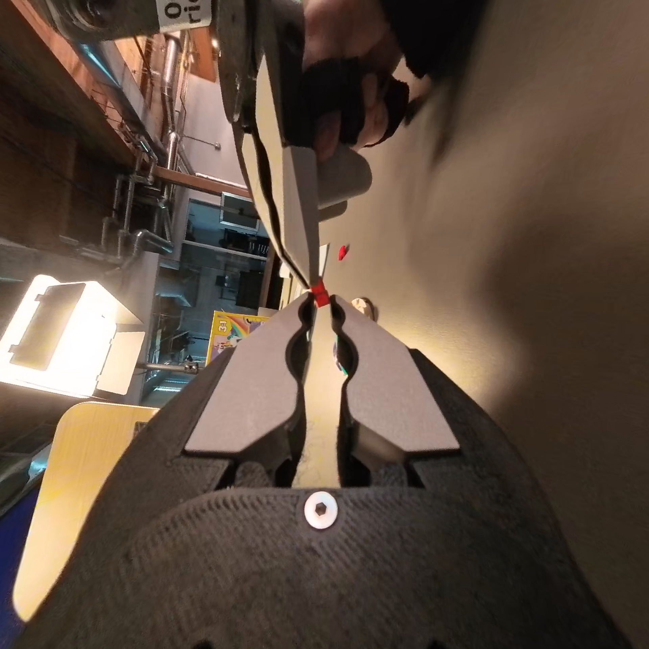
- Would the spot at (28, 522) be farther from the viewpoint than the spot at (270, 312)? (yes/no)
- yes
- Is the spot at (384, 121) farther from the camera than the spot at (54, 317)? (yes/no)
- no
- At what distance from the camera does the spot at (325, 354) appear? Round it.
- 29 centimetres
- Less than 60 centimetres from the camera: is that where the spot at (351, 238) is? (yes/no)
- yes
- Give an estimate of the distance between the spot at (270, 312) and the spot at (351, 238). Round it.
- 47 centimetres
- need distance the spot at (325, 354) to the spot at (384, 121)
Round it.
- 20 centimetres
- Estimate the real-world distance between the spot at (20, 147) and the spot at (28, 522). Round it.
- 355 centimetres
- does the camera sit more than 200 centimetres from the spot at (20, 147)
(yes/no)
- yes
